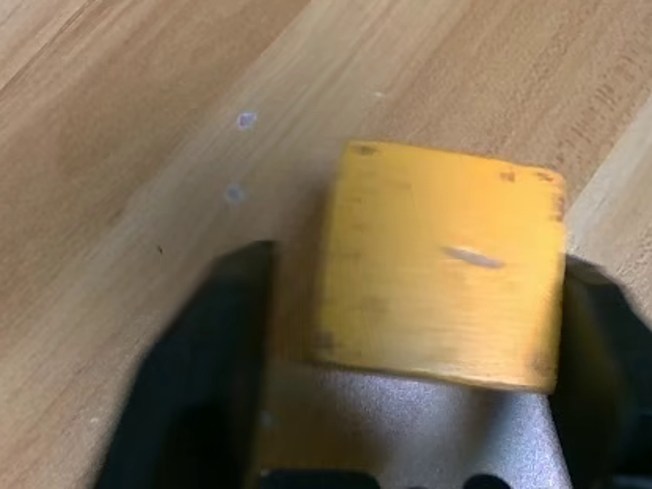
need width of the yellow block
Use a full sentence.
Answer: Width-wise, the yellow block comes in at 0.040 metres.
Camera distance of the yellow block? Use a full sentence.
Answer: The yellow block is at a depth of 0.103 metres.
